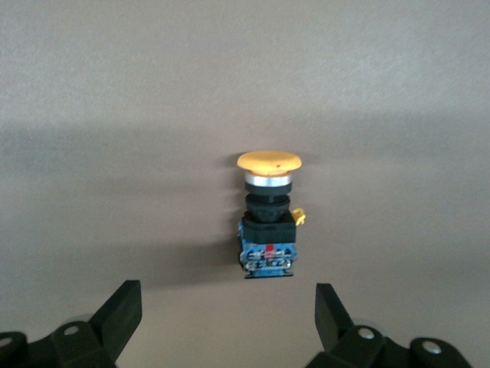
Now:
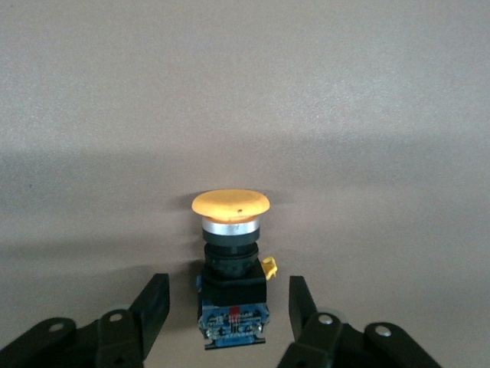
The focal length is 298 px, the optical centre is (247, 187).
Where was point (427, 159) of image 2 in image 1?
[441, 128]
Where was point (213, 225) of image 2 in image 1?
[255, 178]
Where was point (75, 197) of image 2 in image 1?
[140, 154]
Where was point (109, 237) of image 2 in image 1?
[167, 188]
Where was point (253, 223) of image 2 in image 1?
[287, 177]
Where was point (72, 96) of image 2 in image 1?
[139, 70]
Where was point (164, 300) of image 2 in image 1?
on the gripper
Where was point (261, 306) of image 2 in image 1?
[291, 245]
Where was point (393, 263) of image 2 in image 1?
[404, 219]
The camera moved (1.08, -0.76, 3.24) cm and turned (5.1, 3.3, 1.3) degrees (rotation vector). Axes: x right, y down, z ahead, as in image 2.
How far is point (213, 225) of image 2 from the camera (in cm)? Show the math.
Same point in image 1: (255, 178)
Lens distortion: small
Without the rotation = (255, 178) rotated by (-5.1, -3.3, -1.3) degrees = (238, 205)
Disparity in x = 238 - 213 = 25 px
Pixels from centre = 238 - 247 = -9 px
Depth = (focal length * move right - pixels from centre * move ahead) / disparity = (298 * 1.08 - (-9) * 3.24) / 25 = (321.84 - (-29.16)) / 25 = 351 / 25 = 14.0 cm
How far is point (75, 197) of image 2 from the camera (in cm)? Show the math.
Same point in image 1: (140, 154)
Lens distortion: small
Without the rotation = (140, 154) rotated by (-5.1, -3.3, -1.3) degrees = (120, 183)
Disparity in x = 120 - 75 = 45 px
Pixels from centre = 120 - 247 = -127 px
Depth = (focal length * move right - pixels from centre * move ahead) / disparity = (298 * 1.08 - (-127) * 3.24) / 45 = (321.84 - (-411.48)) / 45 = 733.32 / 45 = 16.3 cm
